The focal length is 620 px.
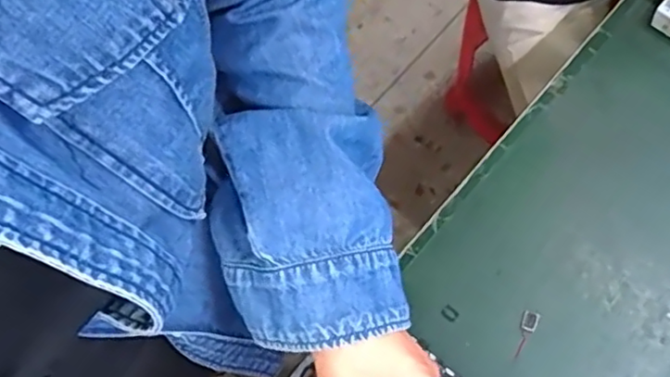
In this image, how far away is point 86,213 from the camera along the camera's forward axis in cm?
24.0

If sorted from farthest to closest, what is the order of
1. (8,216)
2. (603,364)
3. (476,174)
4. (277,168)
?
(476,174) > (603,364) > (277,168) > (8,216)

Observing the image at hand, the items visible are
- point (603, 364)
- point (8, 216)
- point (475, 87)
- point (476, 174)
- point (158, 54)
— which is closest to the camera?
point (8, 216)

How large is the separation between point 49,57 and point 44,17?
1.3 cm

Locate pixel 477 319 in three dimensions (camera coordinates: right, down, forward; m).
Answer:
(0.124, 0.113, 0.526)

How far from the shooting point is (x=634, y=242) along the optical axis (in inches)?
20.65

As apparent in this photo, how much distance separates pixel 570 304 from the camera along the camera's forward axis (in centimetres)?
51.5

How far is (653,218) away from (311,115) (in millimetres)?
344

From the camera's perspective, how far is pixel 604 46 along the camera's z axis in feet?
1.96

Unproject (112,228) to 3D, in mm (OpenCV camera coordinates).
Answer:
(-81, 15, 247)

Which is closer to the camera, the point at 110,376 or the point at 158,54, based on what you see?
the point at 158,54

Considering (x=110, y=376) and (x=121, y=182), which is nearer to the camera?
(x=121, y=182)

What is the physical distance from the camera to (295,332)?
0.37 meters

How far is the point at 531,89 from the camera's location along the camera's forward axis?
82.7 cm

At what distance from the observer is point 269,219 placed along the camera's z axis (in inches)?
14.37

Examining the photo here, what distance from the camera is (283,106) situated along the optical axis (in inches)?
15.15

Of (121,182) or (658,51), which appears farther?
(658,51)

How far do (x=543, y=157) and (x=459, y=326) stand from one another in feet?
0.59

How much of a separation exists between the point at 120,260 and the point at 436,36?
133.2 cm

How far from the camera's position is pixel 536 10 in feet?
2.59

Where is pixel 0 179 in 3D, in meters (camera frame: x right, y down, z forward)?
(-0.103, -0.003, 0.217)

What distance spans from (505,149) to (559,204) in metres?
0.07

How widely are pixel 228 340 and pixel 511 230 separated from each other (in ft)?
0.87
